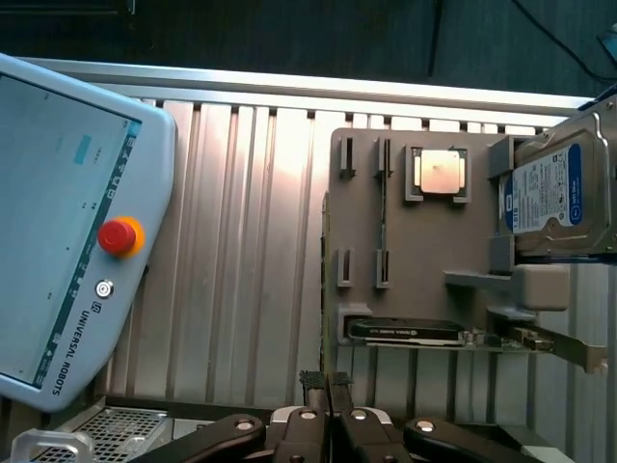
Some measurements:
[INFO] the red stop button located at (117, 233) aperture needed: 3 centimeters.
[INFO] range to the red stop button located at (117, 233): 33 centimeters.
